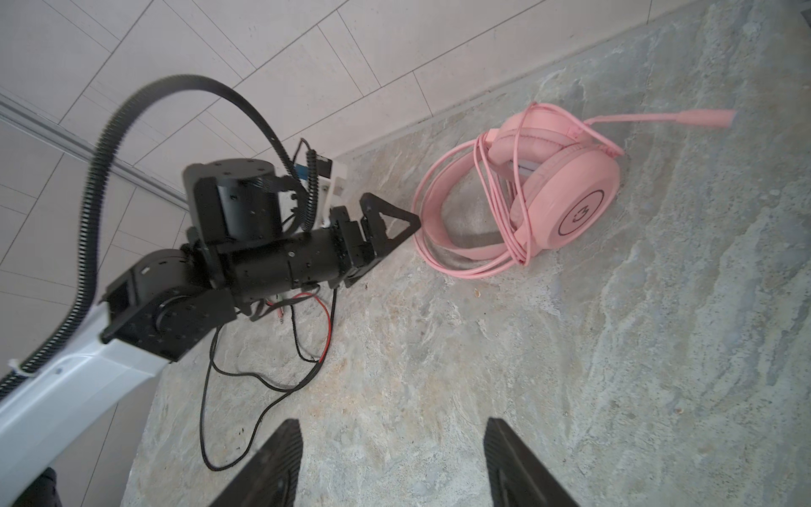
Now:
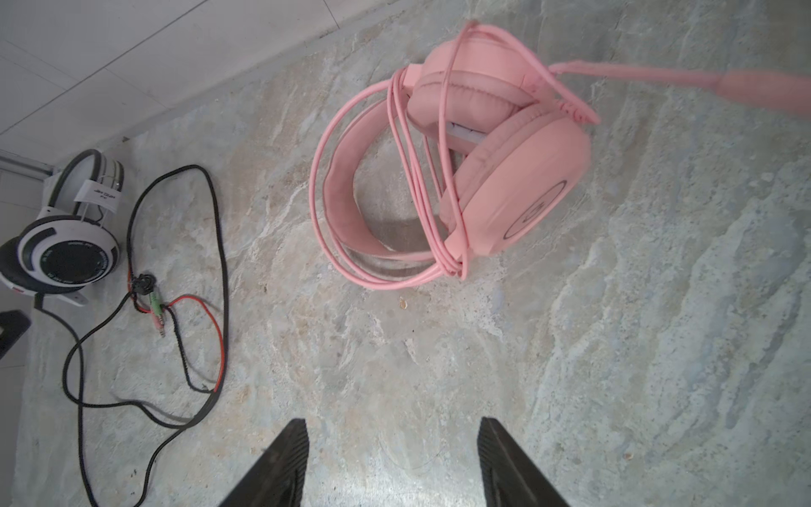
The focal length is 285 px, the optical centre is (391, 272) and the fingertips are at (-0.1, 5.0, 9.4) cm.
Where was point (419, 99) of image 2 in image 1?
[497, 147]
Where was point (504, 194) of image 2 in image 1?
[556, 194]
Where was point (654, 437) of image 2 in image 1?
[701, 394]
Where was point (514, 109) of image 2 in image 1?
[563, 147]
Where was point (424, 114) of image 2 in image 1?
[501, 155]
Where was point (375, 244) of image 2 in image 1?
[457, 249]
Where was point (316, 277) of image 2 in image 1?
[407, 276]
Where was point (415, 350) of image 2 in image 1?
[486, 328]
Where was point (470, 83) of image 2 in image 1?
[533, 134]
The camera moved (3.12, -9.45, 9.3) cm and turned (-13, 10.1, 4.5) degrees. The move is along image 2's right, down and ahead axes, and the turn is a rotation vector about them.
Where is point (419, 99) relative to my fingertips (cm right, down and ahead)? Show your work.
Match in image 1: (497, 147)
Lens distortion: small, but non-square pixels can throw off triangulation
Estimated depth ~ 20.5 cm
Right of the camera ~ 2.0 cm
Down from the camera ~ -11.7 cm
From the fingertips = (right, down, depth) - fingertips = (2.0, -11.7, 20.5) - (-0.1, 5.0, 9.4) = (2.1, -16.7, 11.1) cm
Would closing now pinch that exact spot? no
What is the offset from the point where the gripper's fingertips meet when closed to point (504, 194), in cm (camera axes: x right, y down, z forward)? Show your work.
Match in image 1: (556, 194)
Lens distortion: small
With the camera's turn undone = (556, 194) rotated by (13, -10.1, -4.5) degrees = (497, 117)
Shift in y = 117 - 194 = -77 px
Pixels from centre = 117 - 272 = -155 px
Depth = (focal length * move down - pixels from centre * move ahead) / shift = (285 * (-9.45) - (-155) * 9.3) / (-77) = (-2693.25 - (-1441.5)) / (-77) = -1251.75 / (-77) = 16.3 cm
Right of the camera ~ 6.5 cm
Down from the camera ~ -4.1 cm
From the fingertips = (right, down, depth) - fingertips = (6.5, -4.1, 16.3) - (-0.1, 5.0, 9.4) = (6.6, -9.1, 6.9) cm
Would closing now pinch that exact spot? no
